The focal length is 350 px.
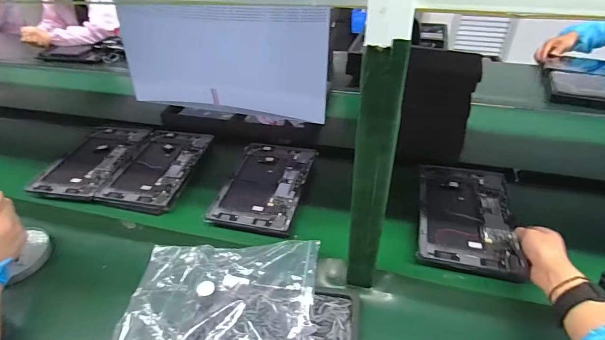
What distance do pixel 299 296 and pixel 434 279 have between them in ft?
0.803

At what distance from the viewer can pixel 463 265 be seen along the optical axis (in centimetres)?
58.0

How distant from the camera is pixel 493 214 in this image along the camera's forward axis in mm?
665

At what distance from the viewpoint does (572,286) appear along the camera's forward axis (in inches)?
17.20

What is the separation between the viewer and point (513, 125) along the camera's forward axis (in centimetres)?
133.1

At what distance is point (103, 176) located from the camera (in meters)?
0.785

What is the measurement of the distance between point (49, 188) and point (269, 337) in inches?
24.09

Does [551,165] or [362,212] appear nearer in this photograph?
[362,212]

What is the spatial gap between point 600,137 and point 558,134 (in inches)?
4.68

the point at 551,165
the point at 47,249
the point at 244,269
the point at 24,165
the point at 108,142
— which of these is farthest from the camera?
the point at 551,165

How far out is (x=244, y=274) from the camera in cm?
55.5

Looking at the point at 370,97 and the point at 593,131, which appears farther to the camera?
the point at 593,131

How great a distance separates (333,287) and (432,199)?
0.909ft

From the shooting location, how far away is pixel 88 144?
2.981 feet

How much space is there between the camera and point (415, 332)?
1.983 feet

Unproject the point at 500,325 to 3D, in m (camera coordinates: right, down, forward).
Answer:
(0.308, 0.242, 0.552)

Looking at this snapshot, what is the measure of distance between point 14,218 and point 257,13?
541mm

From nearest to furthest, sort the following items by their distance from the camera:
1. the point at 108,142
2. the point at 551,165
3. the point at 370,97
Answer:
the point at 370,97
the point at 108,142
the point at 551,165

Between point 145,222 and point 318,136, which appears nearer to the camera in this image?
point 145,222

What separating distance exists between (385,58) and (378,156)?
115 mm

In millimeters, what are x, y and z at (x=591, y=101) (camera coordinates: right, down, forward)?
(870, -205, 1065)

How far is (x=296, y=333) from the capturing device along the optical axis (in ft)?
1.640

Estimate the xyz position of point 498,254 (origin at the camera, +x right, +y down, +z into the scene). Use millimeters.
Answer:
(329, 141, 593)
